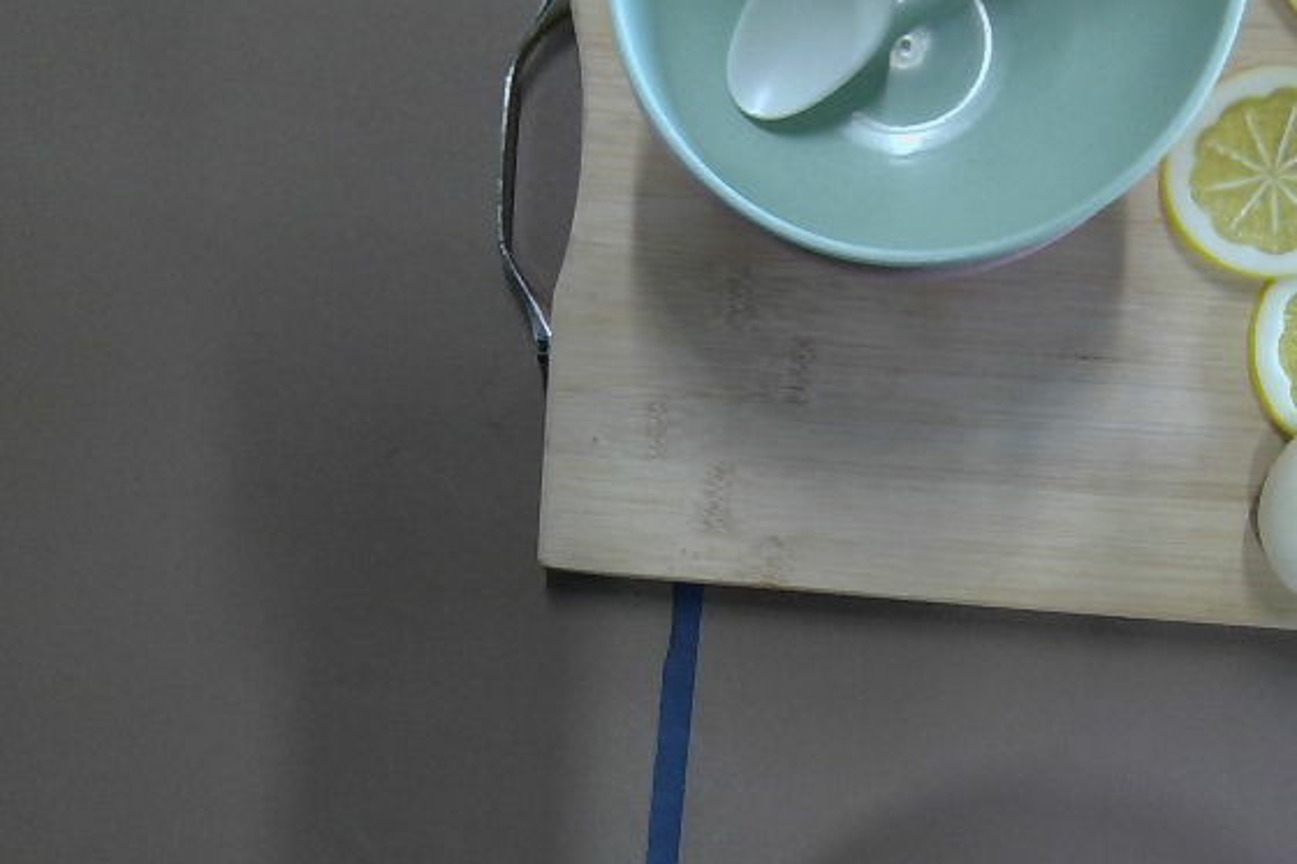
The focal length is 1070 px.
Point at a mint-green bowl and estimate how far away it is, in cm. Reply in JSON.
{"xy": [1027, 103], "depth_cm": 27.3}
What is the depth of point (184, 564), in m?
0.322
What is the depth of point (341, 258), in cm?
31.5
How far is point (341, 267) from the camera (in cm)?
31.5
